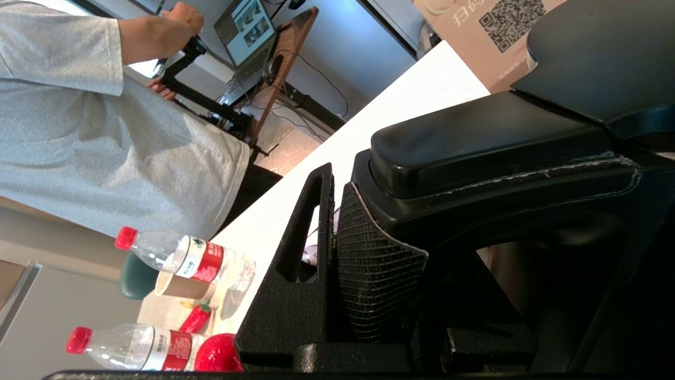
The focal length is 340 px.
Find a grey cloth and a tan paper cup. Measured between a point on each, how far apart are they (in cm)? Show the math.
Grey cloth: at (113, 161), depth ≈ 76.8 cm
Tan paper cup: at (172, 285), depth ≈ 62.1 cm
Gap in the image plane ≈ 31.8 cm
Depth gap = 76.8 - 62.1 = 14.7 cm
Straight-line distance = √(gap in the image plane² + depth gap²) = √(31.8² + 14.7²) = 35.0 cm
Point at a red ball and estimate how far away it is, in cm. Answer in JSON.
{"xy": [217, 359], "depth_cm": 44.8}
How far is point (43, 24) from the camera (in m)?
0.622
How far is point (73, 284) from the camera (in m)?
1.784
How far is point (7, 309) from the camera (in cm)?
156.1
